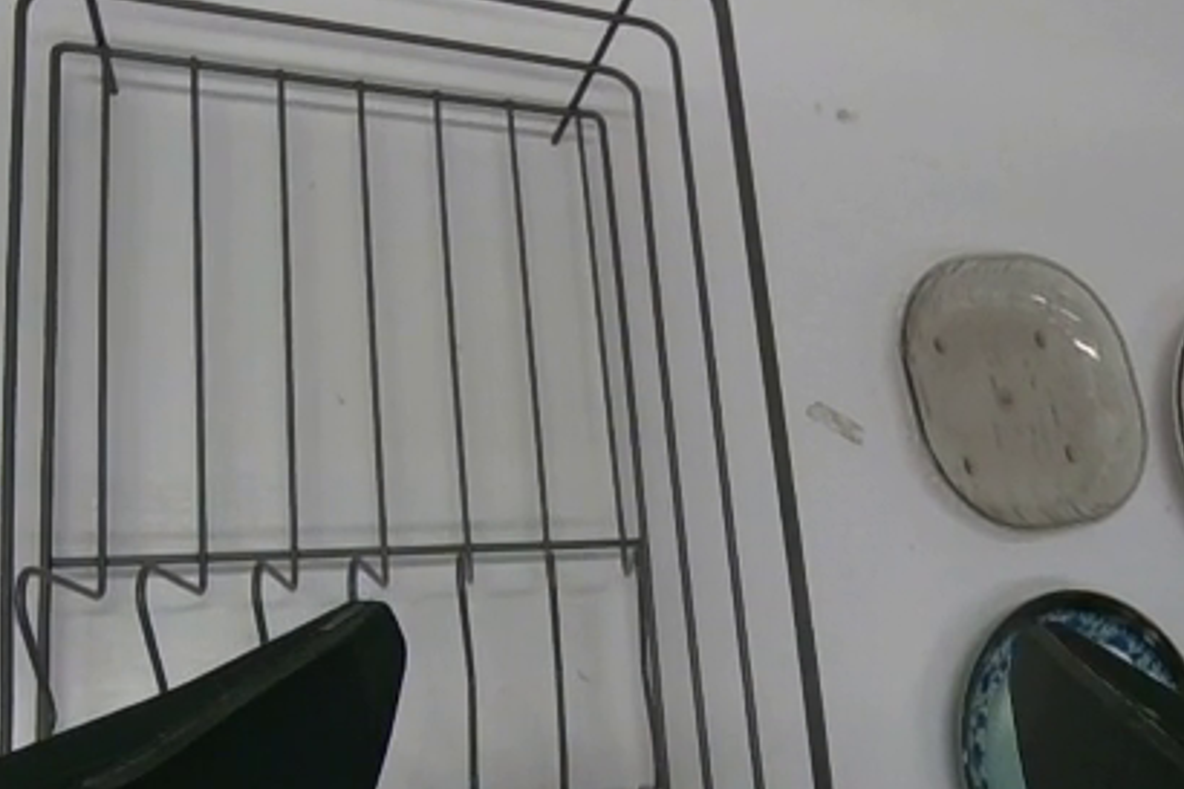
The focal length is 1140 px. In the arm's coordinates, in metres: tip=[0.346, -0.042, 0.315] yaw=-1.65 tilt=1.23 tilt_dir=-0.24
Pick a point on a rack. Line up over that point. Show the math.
Rack: pixel (399, 553)
Spot straight below the gripper: (382, 785)
Offset right in the image ≈ -0.003 m
Offset up in the image ≈ 0.085 m
Image right, in the arm's axes = (cos(yaw), sin(yaw)) = (cos(-1.65), sin(-1.65)) = (-0.079, -0.997)
Image up, in the arm's axes = (-sin(yaw), cos(yaw)) = (0.997, -0.079)
Move = offset right × image right + offset up × image up = -0.003 × (-0.079, -0.997) + 0.085 × (0.997, -0.079) = (0.085, -0.004) m
Goal = tip + move = (0.346, -0.042) + (0.085, -0.004) = (0.431, -0.046) m
Length of the move = √(0.085² + (-0.004)²) = 0.085 m
Lined up before the move (within 0.02 m)? 0.085 ≥ 0.02, so no
